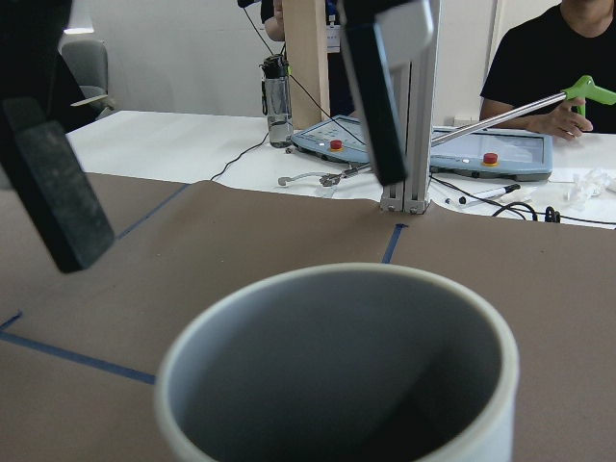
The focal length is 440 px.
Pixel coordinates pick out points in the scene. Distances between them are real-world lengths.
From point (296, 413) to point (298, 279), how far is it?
43 millimetres

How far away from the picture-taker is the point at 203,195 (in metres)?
0.77

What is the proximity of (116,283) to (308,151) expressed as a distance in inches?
27.92

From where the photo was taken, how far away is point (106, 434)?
0.38m

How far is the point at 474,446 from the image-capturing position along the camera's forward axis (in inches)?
3.48

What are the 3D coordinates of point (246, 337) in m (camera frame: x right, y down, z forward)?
(-0.019, 0.032, 0.133)

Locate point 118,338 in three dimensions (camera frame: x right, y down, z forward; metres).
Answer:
(-0.207, 0.119, 0.485)

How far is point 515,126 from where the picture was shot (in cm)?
125.1

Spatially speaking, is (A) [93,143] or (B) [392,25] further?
(A) [93,143]

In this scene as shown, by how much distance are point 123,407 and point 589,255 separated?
1.827 feet

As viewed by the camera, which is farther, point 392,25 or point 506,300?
point 506,300

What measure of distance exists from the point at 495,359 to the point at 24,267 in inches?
26.57

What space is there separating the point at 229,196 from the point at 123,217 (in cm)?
17.4

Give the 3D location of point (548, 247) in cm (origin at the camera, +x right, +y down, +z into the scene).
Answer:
(30.9, 2.4, 57.5)

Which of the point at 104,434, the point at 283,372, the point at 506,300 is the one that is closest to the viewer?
the point at 283,372

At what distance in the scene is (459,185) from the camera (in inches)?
37.34

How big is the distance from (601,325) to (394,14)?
1.352 feet

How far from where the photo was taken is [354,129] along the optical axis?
1.22 m

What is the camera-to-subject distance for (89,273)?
1.955ft

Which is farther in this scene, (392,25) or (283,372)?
(392,25)

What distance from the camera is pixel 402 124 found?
591 millimetres

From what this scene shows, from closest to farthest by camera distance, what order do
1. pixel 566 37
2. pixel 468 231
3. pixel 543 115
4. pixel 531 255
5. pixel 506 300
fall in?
pixel 506 300 < pixel 531 255 < pixel 468 231 < pixel 543 115 < pixel 566 37

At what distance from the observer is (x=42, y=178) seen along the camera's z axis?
0.17 metres
